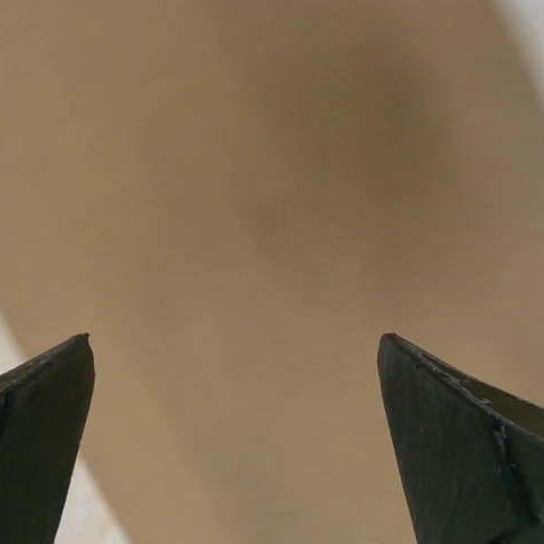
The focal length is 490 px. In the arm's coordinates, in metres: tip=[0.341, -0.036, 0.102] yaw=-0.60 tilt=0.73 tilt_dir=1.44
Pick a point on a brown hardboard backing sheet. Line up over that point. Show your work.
Brown hardboard backing sheet: pixel (249, 181)
Going straight down, the gripper lands at: (308, 281)
Error right in the picture ≈ -0.028 m
Error up in the picture ≈ 0.044 m
Picture right, in the arm's axes = (cos(yaw), sin(yaw)) = (cos(-0.60), sin(-0.60)) = (0.825, -0.565)
Picture up, in the arm's axes = (-sin(yaw), cos(yaw)) = (0.565, 0.825)
Move = error right × picture right + error up × picture up = -0.028 × (0.825, -0.565) + 0.044 × (0.565, 0.825) = (0.002, 0.052) m
Target = tip + move = (0.341, -0.036) + (0.002, 0.052) = (0.343, 0.016) m
Distance to move = √(0.002² + 0.052²) = 0.052 m
Lined up before moving (within 0.02 m)? 0.052 ≥ 0.02, so no
